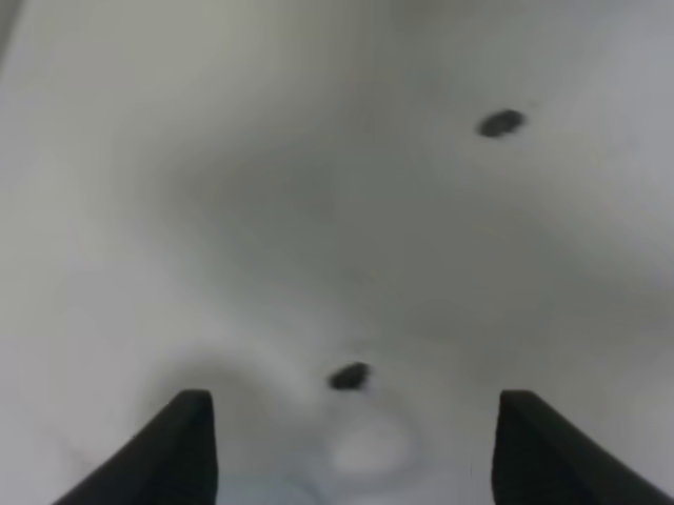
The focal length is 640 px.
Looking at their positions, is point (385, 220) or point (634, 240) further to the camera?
point (385, 220)

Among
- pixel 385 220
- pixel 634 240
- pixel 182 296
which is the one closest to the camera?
pixel 634 240

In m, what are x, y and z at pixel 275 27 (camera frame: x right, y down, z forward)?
(-0.019, -0.069, 0.200)

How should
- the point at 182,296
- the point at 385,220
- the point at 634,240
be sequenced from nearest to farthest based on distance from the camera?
the point at 634,240 < the point at 385,220 < the point at 182,296

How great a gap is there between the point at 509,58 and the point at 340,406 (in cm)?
11.1

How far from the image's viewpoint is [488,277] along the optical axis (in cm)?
17.2

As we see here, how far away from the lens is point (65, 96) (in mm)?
244

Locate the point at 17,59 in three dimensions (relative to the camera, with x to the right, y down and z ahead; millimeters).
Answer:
(-126, -75, 255)

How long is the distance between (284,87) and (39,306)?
5.46 inches

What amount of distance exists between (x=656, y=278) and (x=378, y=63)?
0.093 m

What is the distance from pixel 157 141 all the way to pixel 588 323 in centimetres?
15.1

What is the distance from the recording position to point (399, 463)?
190 millimetres

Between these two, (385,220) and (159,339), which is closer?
(385,220)

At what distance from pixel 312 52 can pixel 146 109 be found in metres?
0.068

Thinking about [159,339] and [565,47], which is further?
[159,339]

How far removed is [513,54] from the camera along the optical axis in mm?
167

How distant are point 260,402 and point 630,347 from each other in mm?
113

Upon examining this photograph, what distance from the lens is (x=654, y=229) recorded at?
0.154m

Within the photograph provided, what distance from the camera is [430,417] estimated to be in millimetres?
183

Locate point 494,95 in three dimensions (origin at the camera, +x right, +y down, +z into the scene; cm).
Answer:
(4.1, -4.1, 17.0)

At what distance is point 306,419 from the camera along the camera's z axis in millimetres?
203

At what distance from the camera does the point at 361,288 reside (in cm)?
19.0

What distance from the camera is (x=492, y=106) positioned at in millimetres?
170
